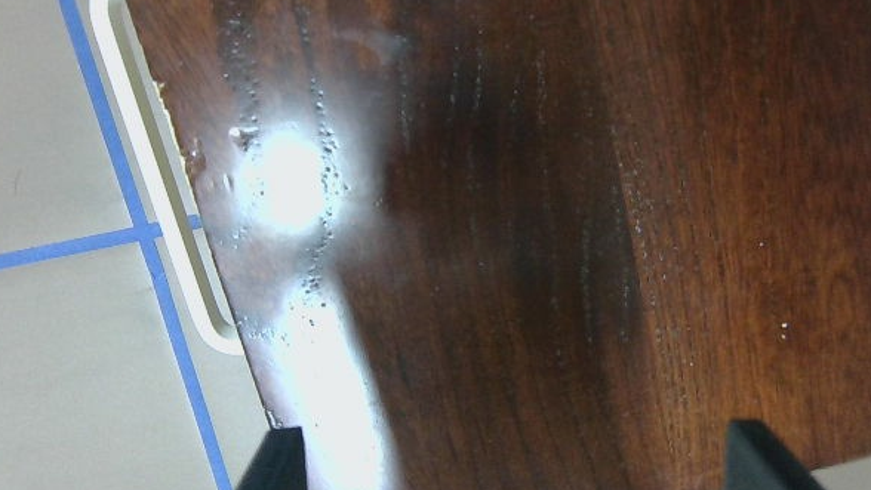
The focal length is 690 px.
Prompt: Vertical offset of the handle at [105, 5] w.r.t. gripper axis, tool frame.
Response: up 11.8 cm

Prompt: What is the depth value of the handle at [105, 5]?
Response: 26.9 cm

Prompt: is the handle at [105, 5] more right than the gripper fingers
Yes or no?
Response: no

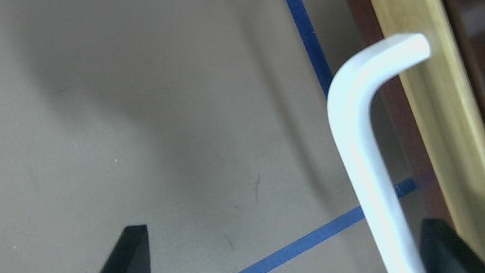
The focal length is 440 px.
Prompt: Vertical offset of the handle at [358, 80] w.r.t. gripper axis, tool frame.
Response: up 6.0 cm

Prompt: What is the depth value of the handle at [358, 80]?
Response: 11.8 cm

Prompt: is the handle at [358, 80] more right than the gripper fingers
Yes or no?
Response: yes

